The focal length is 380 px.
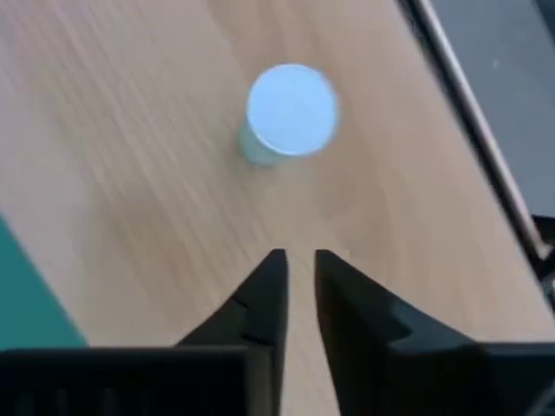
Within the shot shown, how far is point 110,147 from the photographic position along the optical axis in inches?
6.04

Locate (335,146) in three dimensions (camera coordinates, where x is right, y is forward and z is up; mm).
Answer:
(26, 171, 28)

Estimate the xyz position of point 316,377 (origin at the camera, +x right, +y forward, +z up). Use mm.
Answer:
(18, 172, -77)

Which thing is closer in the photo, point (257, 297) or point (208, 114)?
point (257, 297)

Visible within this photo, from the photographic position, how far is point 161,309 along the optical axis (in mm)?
158

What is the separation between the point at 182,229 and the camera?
0.523 feet

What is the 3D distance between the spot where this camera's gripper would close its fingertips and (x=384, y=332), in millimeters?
47

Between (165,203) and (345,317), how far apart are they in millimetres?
102

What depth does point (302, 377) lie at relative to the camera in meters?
0.17

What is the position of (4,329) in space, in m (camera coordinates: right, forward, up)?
(-0.109, 0.147, -0.049)

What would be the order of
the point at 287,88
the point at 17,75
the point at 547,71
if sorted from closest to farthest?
the point at 287,88 < the point at 17,75 < the point at 547,71

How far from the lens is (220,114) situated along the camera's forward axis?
6.35 inches

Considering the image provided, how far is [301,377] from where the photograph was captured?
0.17m

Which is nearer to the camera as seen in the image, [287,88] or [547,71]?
[287,88]

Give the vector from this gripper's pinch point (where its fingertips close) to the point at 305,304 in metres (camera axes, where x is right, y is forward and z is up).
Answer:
(0.004, 0.061, -0.025)

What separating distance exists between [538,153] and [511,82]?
0.26 m

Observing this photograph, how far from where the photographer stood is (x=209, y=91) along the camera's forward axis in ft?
0.53

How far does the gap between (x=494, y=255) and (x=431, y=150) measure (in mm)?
62

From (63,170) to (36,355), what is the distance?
5.31 inches

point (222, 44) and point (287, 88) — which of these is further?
point (222, 44)

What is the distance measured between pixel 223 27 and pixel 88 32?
55mm

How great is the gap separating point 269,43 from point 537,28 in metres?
1.56

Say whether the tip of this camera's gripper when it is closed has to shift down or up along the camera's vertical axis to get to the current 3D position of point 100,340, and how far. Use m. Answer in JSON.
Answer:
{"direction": "down", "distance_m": 0.036}

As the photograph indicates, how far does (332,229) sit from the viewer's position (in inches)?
6.78

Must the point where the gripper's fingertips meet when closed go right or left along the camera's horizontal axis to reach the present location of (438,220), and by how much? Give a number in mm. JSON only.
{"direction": "right", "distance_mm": 68}

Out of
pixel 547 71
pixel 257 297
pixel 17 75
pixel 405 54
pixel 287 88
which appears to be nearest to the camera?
pixel 257 297

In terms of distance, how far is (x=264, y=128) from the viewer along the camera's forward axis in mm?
104
